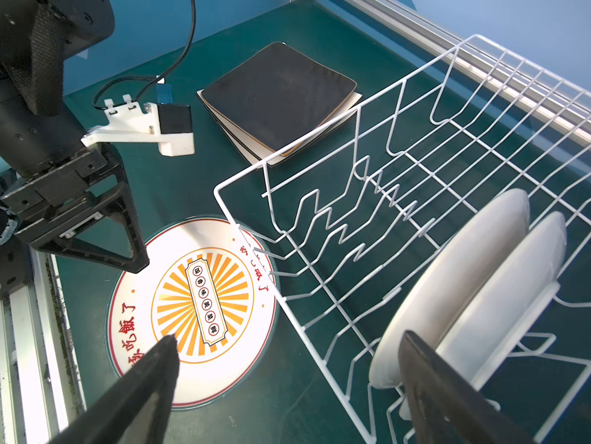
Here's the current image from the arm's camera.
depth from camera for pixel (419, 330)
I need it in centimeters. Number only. 16.6
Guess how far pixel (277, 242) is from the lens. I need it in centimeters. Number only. 34.1
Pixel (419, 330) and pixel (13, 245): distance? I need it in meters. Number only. 0.501
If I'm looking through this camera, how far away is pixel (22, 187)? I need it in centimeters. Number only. 15.9
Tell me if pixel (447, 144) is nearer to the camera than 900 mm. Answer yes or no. yes
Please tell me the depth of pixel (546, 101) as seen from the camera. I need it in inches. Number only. 13.8
